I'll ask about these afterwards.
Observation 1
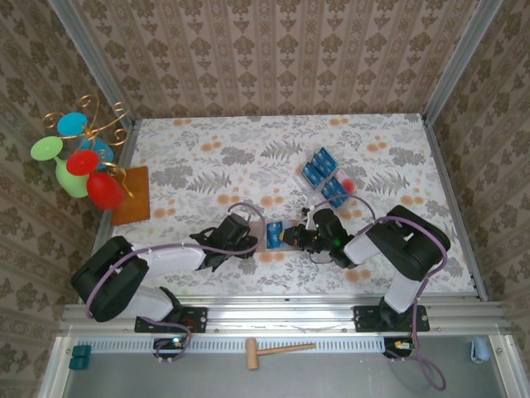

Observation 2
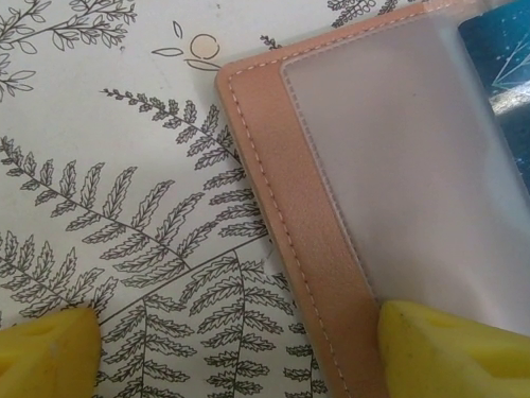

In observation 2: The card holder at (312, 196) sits three centimetres from the gripper's fingertips.
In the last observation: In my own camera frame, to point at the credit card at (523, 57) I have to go up.
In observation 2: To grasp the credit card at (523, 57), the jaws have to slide right.
